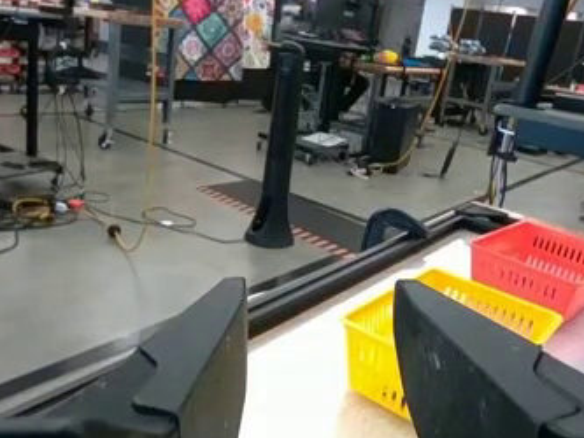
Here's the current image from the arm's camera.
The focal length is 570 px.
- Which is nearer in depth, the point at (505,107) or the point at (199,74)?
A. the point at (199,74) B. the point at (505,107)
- B
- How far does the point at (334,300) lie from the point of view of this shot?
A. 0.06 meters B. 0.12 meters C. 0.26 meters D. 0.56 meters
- D
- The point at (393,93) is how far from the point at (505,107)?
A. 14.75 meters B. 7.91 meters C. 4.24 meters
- C
